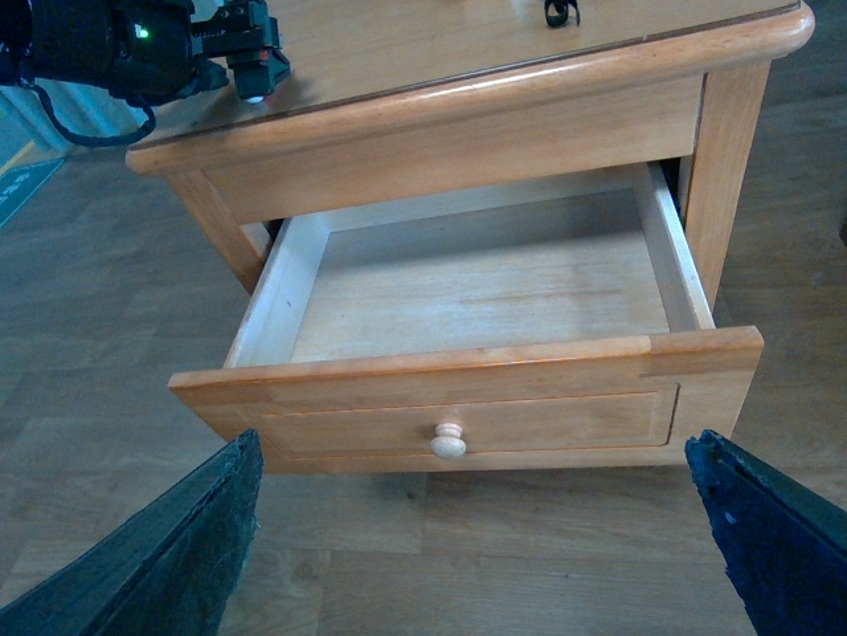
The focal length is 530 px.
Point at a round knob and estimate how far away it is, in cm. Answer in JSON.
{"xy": [447, 444], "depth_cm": 34.5}
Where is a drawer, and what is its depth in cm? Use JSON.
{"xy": [512, 325], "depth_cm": 45.5}
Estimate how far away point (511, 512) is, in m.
0.644
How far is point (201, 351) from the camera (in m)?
0.977
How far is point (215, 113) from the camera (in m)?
0.408
